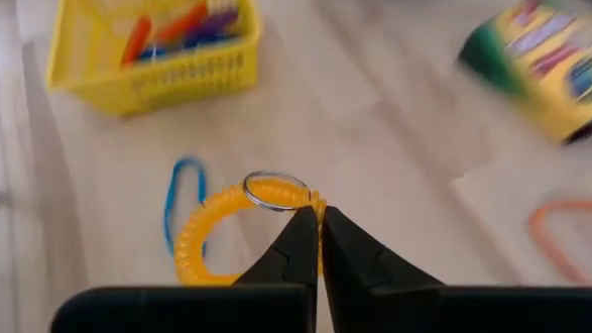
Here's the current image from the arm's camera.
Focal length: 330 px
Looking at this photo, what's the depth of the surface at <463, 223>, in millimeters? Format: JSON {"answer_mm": 210}
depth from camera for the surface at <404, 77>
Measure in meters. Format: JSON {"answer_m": 0.263}
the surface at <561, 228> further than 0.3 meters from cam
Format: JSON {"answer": false}
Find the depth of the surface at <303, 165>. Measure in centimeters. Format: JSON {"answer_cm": 23.8}
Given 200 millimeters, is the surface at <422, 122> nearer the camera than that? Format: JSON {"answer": false}
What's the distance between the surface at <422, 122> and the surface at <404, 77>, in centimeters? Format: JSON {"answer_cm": 4.4}
